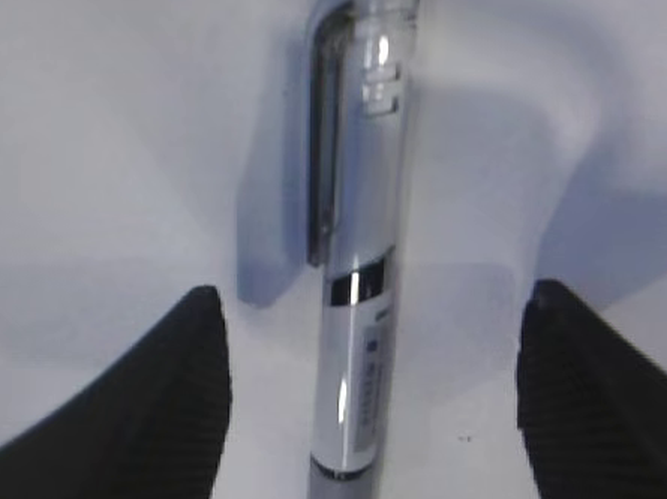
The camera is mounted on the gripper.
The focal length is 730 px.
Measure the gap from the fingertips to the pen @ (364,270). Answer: 0.8 cm from the fingertips.
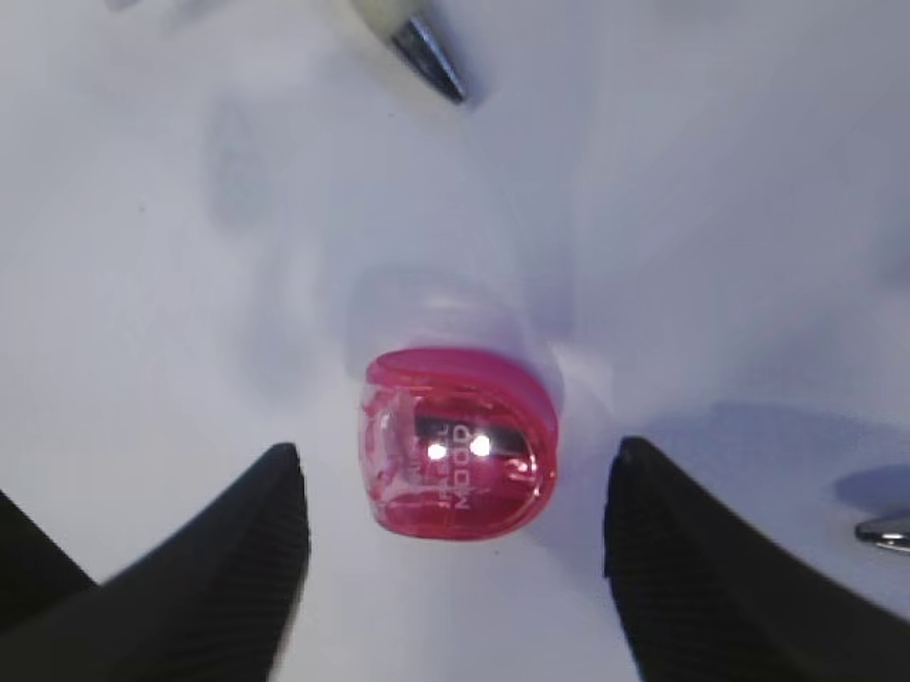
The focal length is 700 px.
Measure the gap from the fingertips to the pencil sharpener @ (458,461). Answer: 1.7 cm from the fingertips.
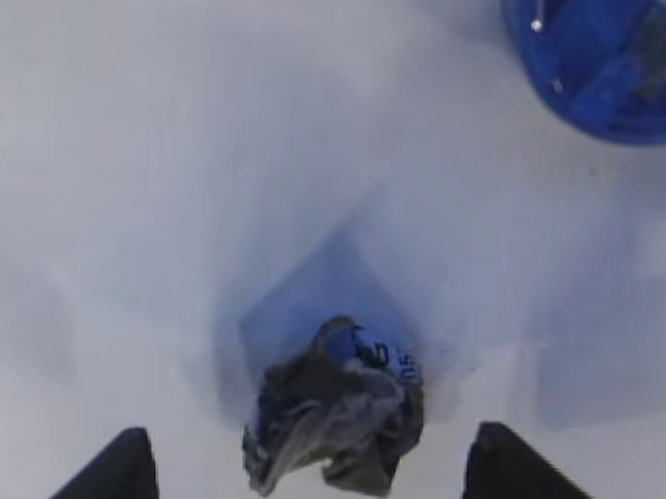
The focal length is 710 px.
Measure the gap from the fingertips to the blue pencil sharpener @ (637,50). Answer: 7.7 cm from the fingertips.
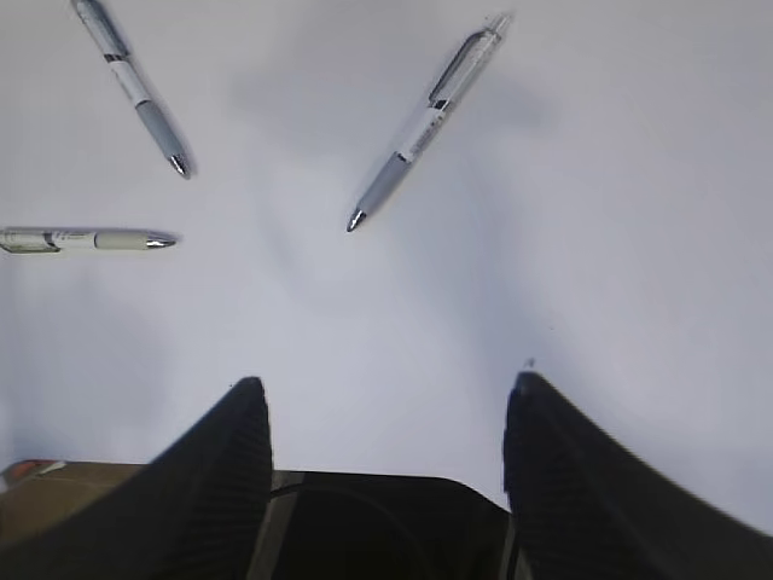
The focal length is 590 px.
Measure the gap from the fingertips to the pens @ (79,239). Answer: 34.7 cm from the fingertips.
